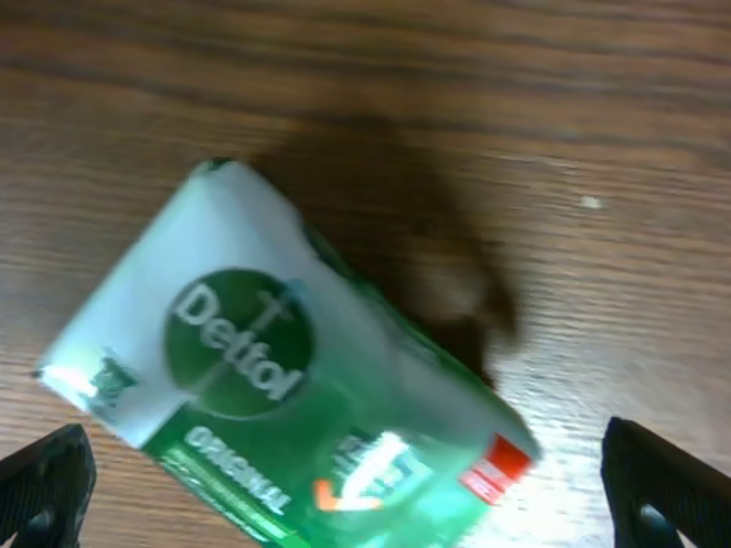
### I want to know how far the spot at (510, 288) is from the camera. Report lengths in centimetres. Reply in plain English.
The z-distance from the camera to the spot at (510, 288) is 11.9 cm.

### Between the spot at (510, 288) and the spot at (207, 425), how far is it? Report lengths in centimetres. Reply in plain English.
The Euclidean distance from the spot at (207, 425) to the spot at (510, 288) measures 7.4 cm.

### Tell me the depth offset from the spot at (207, 425) to the spot at (340, 210). Report lengths in centimetres. Reply in plain English.
The difference in camera distance, the spot at (340, 210) minus the spot at (207, 425), is 2.2 cm.

### How far is it from the spot at (559, 197) over to the spot at (191, 107)? Report lengths in centimetres. Reply in plain English.
The straight-line distance between the spot at (559, 197) and the spot at (191, 107) is 8.5 cm.

### I'm checking: the spot at (559, 197) further than 20 cm from the camera? Reply YES or NO.
NO

### Please estimate how far the spot at (37, 186) lies from the spot at (340, 210). Report lengths in centimetres. Reply in plain English.
The direct distance between the spot at (37, 186) and the spot at (340, 210) works out to 6.9 cm.

